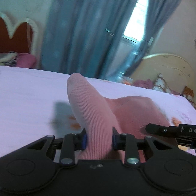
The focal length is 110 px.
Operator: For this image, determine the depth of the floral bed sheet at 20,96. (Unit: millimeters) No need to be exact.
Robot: That's 322 mm.
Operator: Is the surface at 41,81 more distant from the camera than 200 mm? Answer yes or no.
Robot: yes
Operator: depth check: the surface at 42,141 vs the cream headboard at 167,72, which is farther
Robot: I think the cream headboard at 167,72.
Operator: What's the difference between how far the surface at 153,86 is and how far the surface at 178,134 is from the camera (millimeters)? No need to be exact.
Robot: Depth difference is 1288 mm.
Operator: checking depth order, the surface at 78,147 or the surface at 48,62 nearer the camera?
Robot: The surface at 78,147.
